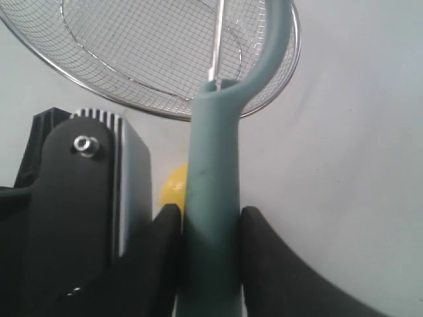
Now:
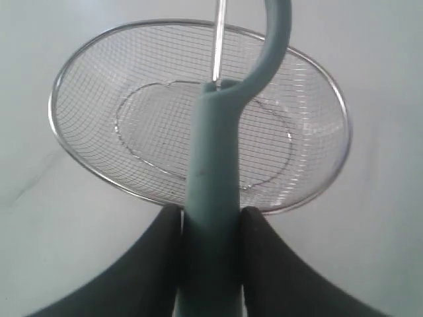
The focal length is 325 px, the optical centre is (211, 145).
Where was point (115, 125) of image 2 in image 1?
[61, 5]
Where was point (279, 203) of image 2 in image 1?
hidden
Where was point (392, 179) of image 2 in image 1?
[319, 116]
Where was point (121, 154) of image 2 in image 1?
[64, 38]
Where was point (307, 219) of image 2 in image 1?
[239, 138]
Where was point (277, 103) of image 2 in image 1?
[236, 22]
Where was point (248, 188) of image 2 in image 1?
[191, 100]
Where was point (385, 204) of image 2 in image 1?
[307, 136]
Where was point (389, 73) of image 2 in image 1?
[345, 18]
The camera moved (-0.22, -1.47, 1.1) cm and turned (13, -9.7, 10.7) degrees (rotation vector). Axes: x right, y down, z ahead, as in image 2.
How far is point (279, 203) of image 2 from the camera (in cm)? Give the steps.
In image 1: hidden, so can't triangulate
Estimated depth ~ 29.0 cm
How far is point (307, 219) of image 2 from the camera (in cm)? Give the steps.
In image 1: (239, 138)
Lens distortion: small
Without the rotation = (239, 138) rotated by (-13, 9.7, -10.7) degrees = (302, 203)
Shift in y = 203 - 219 = -16 px
Pixels from centre = 203 - 145 = 58 px
Depth = (focal length * move down - pixels from centre * move ahead) / shift = (325 * (-1.47) - 58 * 1.1) / (-16) = (-477.75 - 63.8) / (-16) = -541.55 / (-16) = 33.8 cm
